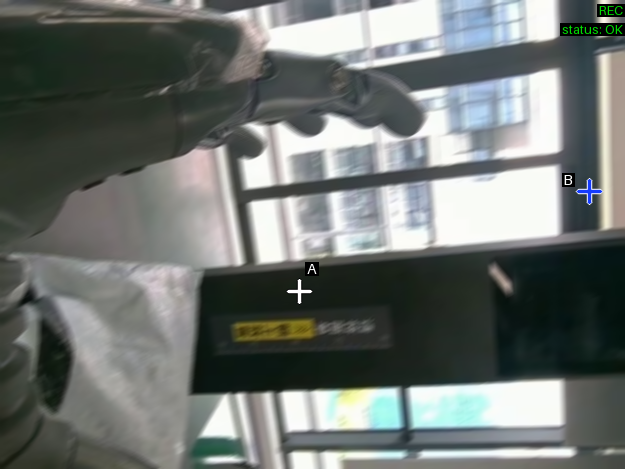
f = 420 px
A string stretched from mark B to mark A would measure 230.9 cm.
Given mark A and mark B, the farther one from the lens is mark B.
